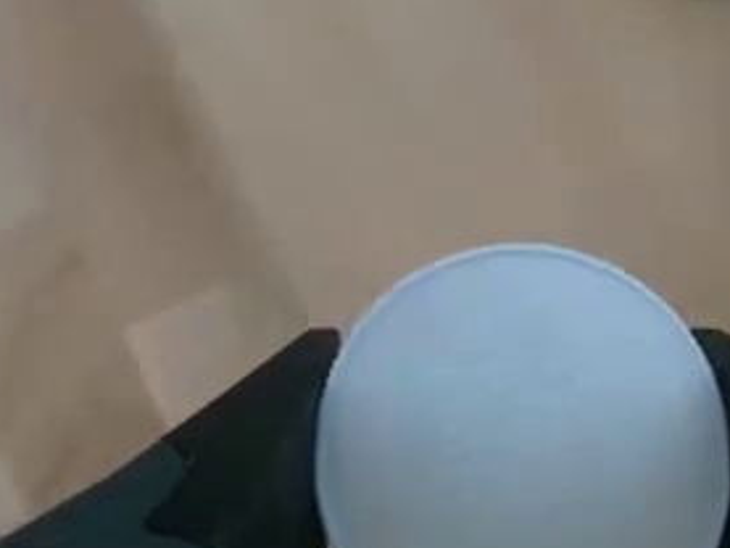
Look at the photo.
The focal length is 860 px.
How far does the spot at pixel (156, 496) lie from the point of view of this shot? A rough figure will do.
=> around 7 cm
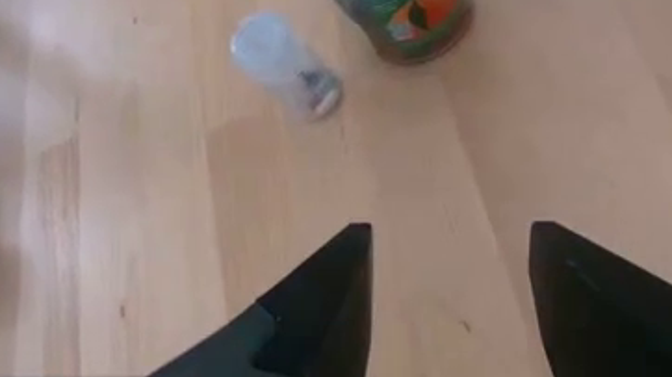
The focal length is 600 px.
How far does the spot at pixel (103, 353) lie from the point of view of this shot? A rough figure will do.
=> around 33 cm
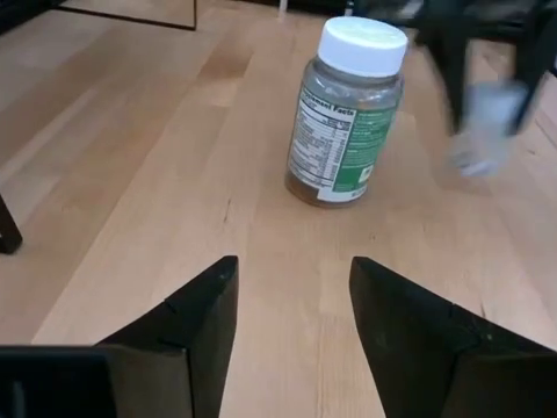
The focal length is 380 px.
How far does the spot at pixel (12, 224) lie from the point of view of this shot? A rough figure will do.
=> around 20 cm
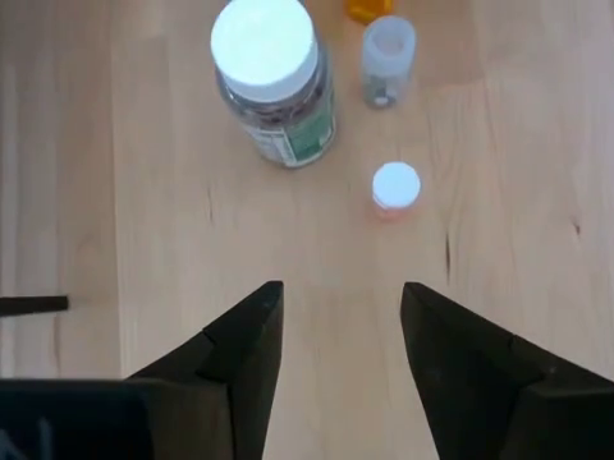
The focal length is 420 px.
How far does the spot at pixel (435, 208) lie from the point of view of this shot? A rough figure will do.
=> around 29 cm
